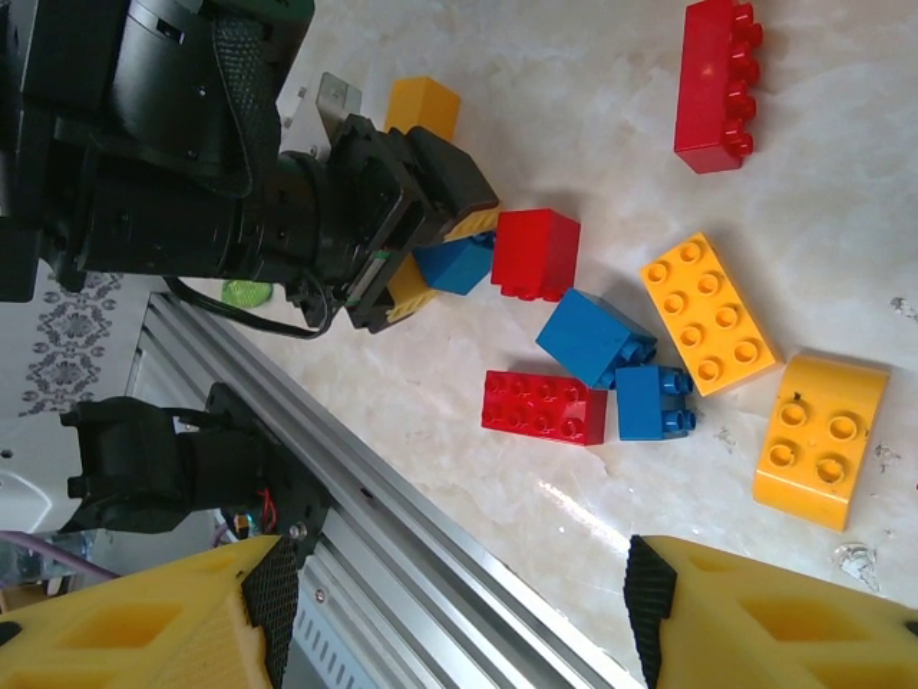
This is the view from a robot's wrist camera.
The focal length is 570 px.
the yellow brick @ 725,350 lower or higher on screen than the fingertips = higher
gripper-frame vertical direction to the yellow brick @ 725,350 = down
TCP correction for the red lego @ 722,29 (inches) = right by 4.2, up by 3.6
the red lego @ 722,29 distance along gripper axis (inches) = 7.6
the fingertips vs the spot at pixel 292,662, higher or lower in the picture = higher
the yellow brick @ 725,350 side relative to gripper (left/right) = right
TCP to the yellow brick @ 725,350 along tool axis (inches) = 5.4
